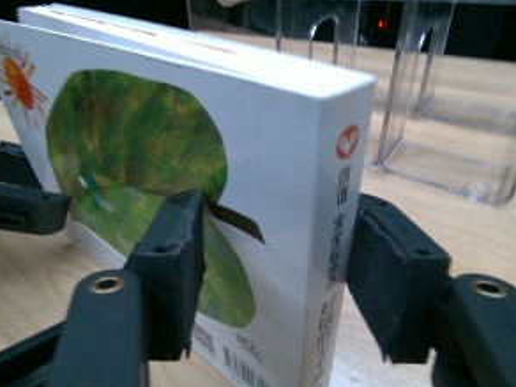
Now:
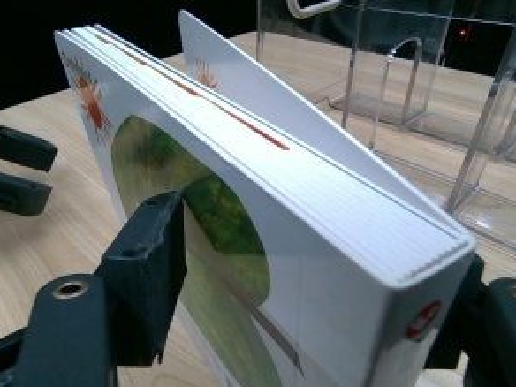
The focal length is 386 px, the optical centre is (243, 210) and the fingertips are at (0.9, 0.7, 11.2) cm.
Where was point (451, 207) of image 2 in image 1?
[381, 160]
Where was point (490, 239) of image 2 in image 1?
[417, 181]
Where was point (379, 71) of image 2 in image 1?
[304, 52]
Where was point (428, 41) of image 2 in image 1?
[344, 21]
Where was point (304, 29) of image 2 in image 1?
[234, 24]
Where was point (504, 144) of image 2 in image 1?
[419, 104]
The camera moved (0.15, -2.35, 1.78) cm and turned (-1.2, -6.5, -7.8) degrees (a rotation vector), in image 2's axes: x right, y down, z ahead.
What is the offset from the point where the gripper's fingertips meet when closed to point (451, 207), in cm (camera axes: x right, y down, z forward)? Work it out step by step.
Match in image 1: (381, 160)
Lens distortion: small
With the camera's turn undone = (381, 160) rotated by (1.2, 6.5, 7.8) degrees = (440, 172)
Disparity in y = 172 - 207 = -35 px
Pixels from centre = 172 - 210 = -38 px
Depth = (focal length * move down - pixels from centre * move ahead) / disparity = (386 * (-2.35) - (-38) * 1.78) / (-35) = (-907.1 - (-67.64)) / (-35) = -839.46 / (-35) = 24.0 cm
Right of the camera ≈ 13.1 cm
Down from the camera ≈ -0.1 cm
From the fingertips = (right, down, depth) - fingertips = (13.1, -0.1, 24.0) - (0.9, 0.7, 11.2) = (12.2, -0.8, 12.8) cm
Between the fingers? no
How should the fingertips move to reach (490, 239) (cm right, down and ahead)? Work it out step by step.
Match in image 1: (417, 181)
Lens distortion: small
With the camera's turn undone = (417, 181) rotated by (1.2, 6.5, 7.8) degrees = (476, 199)
Disparity in y = 199 - 239 = -40 px
Pixels from centre = 199 - 210 = -11 px
Depth = (focal length * move down - pixels from centre * move ahead) / disparity = (386 * (-2.35) - (-11) * 1.78) / (-40) = (-907.1 - (-19.58)) / (-40) = -887.52 / (-40) = 22.2 cm
Right of the camera ≈ 14.4 cm
Down from the camera ≈ 1.7 cm
From the fingertips = (right, down, depth) - fingertips = (14.4, 1.7, 22.2) - (0.9, 0.7, 11.2) = (13.5, 1.0, 11.0) cm
Between the fingers? no
